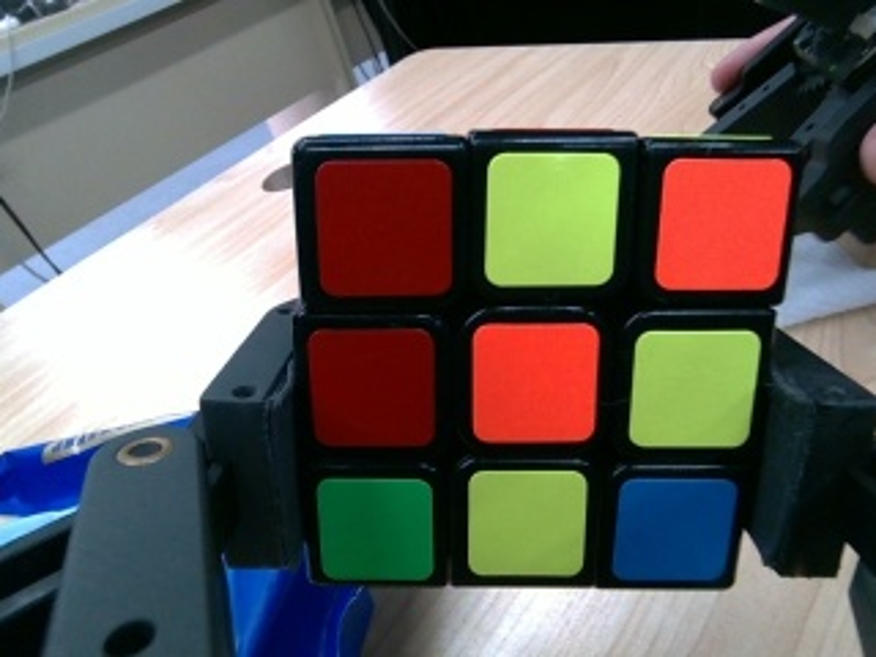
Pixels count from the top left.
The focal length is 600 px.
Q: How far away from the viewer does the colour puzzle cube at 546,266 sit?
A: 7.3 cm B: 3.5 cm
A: A
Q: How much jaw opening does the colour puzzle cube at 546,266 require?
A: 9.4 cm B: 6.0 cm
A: B
